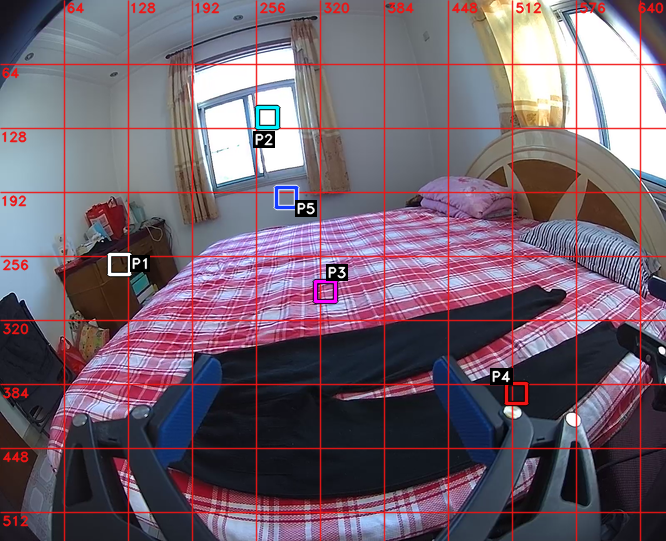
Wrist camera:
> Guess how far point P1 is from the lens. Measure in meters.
Roughly 1.53 metres from the viewpoint.
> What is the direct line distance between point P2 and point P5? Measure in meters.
Around 0.86 metres.
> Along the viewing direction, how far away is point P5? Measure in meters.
That's 2.33 metres.
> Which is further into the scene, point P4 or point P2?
Probably point P2.
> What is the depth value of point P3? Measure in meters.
0.70 metres from the camera.
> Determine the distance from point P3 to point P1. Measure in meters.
I'd say 1.84 metres.
